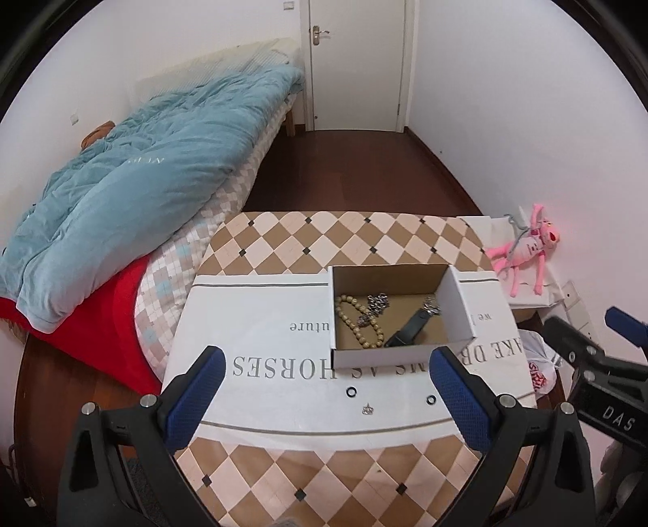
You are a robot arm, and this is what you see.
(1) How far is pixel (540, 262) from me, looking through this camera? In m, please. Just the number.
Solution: 0.647
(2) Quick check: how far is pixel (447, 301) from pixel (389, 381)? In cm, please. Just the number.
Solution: 14.2
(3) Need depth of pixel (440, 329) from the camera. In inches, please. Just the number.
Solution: 13.3
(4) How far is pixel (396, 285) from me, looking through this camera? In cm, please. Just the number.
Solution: 35.9
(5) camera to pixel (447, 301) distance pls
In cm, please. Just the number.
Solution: 33.3
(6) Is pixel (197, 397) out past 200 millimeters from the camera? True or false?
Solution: false
